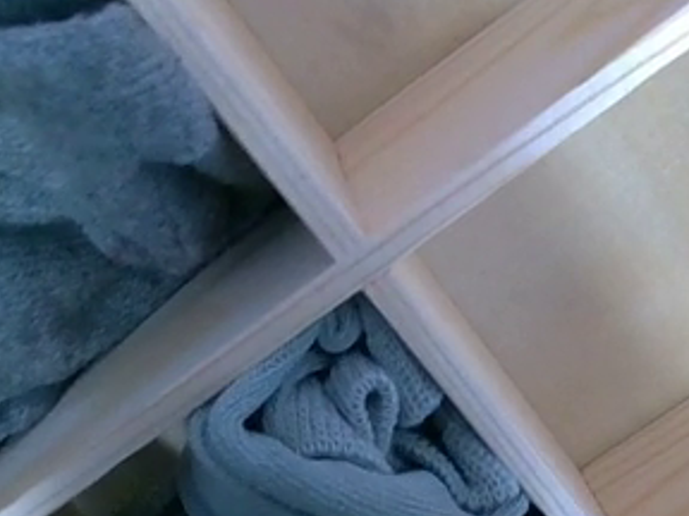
### camera to point (348, 357) distance pls
(Unit: millimetres) Number only.
107

### Which is nearer to the camera, would you say: point (599, 82) or point (544, 41)?
point (599, 82)

### Along the viewing direction, how far away is point (632, 345)? (Unit: millimetres) Number only.
160

### Quick check: how far is point (348, 357) from point (544, 41)? (Unit: millimetres) Number only.
44

### Work out how far point (63, 490) is from the camera's viewpoint. (Unit: millimetres) Number only.
102

### Range to point (247, 440)? (Unit: millimetres) Number only.
102

### Say the depth of point (608, 65). (Unit: millimetres) Number only.
94

